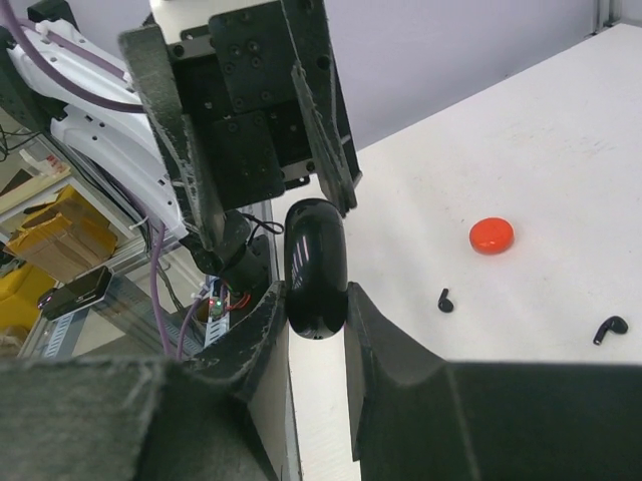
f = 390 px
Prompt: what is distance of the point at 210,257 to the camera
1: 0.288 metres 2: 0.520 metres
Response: 2

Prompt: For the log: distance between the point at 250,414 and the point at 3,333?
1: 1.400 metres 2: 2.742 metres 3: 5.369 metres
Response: 2

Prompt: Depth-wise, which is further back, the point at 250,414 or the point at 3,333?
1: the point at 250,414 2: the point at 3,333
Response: 2

